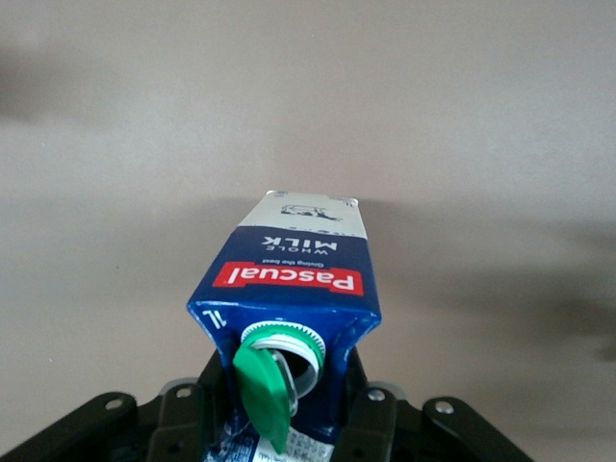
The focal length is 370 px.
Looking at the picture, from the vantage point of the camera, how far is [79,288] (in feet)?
1.485

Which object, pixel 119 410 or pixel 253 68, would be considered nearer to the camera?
pixel 119 410

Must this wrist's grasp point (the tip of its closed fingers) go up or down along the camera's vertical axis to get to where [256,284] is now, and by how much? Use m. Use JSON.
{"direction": "up", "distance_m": 0.044}

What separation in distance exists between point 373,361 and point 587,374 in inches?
10.37

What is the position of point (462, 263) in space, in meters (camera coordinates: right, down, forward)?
(0.178, 0.033, 0.437)

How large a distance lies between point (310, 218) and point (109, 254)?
0.329 meters

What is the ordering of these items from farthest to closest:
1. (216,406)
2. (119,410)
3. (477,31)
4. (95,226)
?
(95,226) > (477,31) > (216,406) > (119,410)

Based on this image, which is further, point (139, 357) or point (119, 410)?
point (139, 357)

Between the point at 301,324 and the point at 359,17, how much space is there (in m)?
0.378

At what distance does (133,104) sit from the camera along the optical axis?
1.360 ft

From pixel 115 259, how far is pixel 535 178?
49.9cm

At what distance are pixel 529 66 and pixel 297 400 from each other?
431 mm

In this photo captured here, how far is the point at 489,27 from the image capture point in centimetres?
39.4

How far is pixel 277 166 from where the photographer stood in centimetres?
42.2

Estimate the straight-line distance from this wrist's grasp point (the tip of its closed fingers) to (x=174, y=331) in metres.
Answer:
0.339

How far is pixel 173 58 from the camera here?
1.331ft

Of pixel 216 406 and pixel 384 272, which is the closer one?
pixel 216 406

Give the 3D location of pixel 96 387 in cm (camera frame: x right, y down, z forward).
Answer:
(-27.5, 19.6, 47.5)

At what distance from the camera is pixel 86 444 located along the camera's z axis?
94 mm

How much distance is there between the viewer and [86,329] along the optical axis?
1.514 ft

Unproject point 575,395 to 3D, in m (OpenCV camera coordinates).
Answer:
(0.329, 0.199, 0.460)

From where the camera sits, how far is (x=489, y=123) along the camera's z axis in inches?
16.15

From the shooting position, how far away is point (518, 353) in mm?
453

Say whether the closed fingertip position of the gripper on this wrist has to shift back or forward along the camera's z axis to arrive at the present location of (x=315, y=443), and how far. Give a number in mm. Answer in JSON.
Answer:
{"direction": "back", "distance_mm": 29}

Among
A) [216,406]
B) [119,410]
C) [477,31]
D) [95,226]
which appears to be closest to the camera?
[119,410]

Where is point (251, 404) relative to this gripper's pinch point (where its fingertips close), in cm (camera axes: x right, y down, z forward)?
(-1.0, -0.5, -3.8)

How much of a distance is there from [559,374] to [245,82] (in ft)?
1.677
